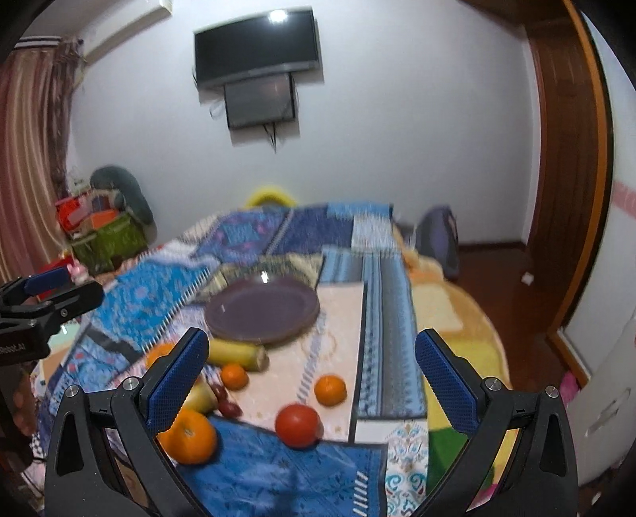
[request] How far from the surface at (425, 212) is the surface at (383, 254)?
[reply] 118.0 cm
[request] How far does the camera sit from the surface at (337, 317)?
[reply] 39.0 cm
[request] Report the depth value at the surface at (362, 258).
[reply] 55.7 cm
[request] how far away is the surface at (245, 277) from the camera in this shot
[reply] 52.8 cm
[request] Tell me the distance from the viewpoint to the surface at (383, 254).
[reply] 56.3 cm
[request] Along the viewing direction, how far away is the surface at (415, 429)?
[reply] 20.9 cm
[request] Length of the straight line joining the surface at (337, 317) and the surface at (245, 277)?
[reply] 23.9 cm
